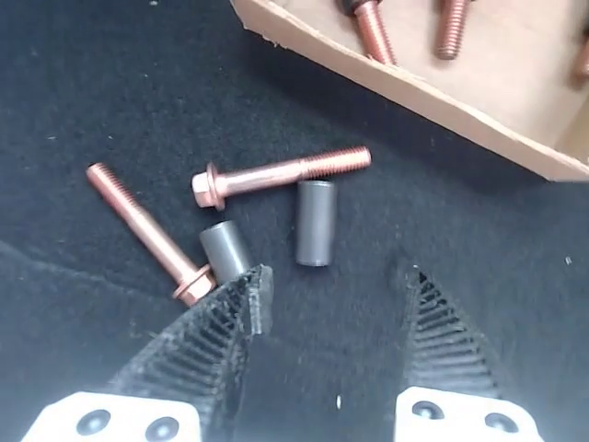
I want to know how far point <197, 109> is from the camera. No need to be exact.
212 millimetres.

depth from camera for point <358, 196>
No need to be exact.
208 millimetres.

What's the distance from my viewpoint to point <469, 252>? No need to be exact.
204 millimetres.

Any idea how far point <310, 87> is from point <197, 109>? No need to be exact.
58 millimetres.

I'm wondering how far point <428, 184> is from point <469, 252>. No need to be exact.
39 millimetres.

